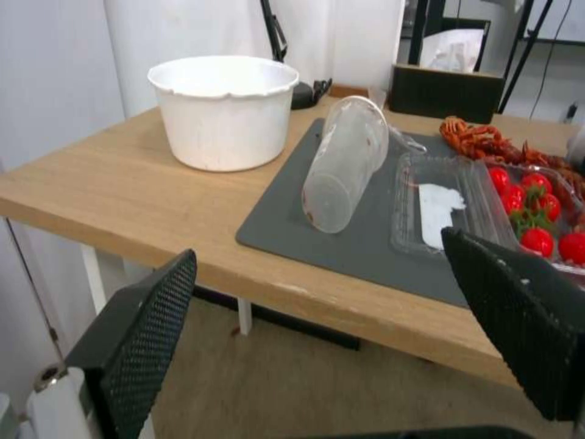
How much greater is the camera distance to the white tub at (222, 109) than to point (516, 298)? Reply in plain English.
The white tub at (222, 109) is farther by 29.6 cm.

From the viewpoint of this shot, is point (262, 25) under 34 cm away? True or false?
False

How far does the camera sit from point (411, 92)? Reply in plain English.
Roughly 67.6 cm from the viewpoint.

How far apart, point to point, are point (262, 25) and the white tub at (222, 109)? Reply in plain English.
Looks like 54.8 cm.

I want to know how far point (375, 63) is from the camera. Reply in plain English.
I'd say 74.4 cm.

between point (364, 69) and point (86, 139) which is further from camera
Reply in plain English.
Point (364, 69) sits farther back.

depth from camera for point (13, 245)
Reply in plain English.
About 91.4 cm.

